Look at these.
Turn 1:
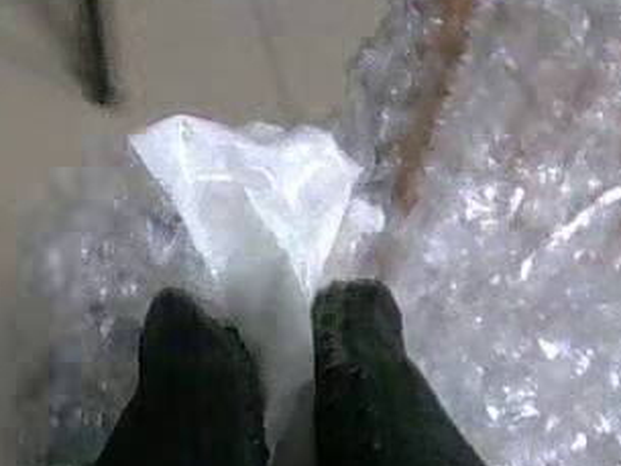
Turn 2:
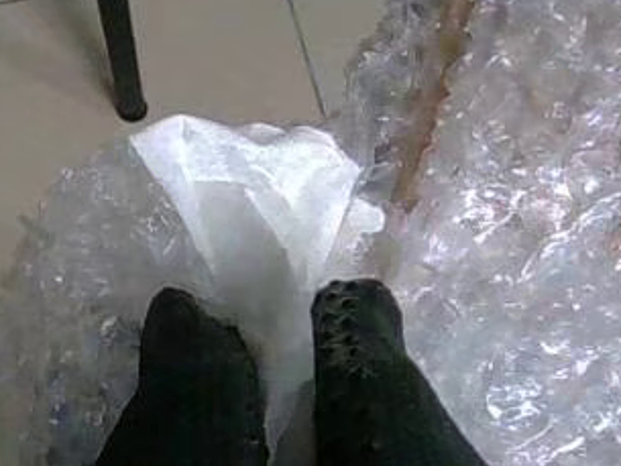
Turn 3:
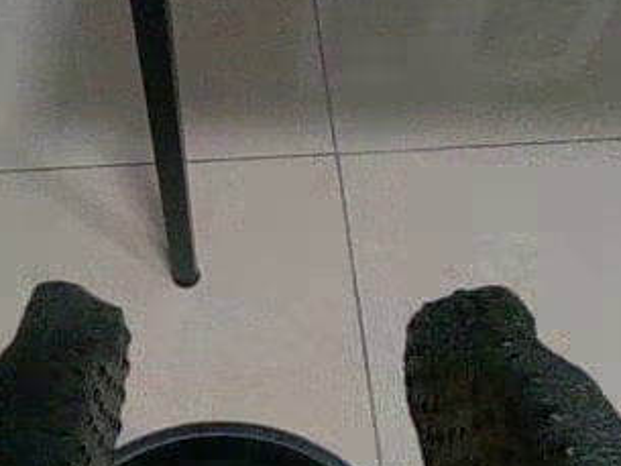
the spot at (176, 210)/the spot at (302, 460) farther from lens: The spot at (176, 210).
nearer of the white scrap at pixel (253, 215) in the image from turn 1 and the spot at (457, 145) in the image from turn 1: The white scrap at pixel (253, 215) in the image from turn 1.
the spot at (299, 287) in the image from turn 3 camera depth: 34.5 inches.
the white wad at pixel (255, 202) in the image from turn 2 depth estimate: 4.0 inches.
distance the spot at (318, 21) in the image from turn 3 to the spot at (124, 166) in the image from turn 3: 12.3 inches.
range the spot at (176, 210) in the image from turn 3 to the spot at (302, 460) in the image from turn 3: 11.2 inches.
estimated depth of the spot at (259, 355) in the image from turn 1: 3.4 inches.
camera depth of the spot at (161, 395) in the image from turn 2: 2.8 inches.
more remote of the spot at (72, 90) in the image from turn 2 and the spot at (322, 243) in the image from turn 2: The spot at (72, 90) in the image from turn 2.
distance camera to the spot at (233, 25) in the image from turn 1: 33.5 inches.
